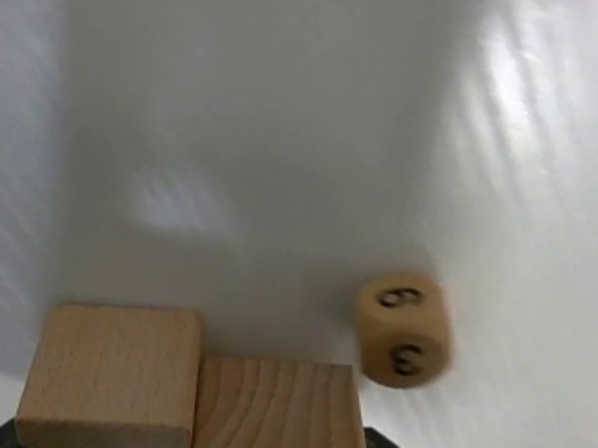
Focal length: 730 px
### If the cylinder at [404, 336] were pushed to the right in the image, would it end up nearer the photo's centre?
no

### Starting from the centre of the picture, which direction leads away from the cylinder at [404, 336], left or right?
left

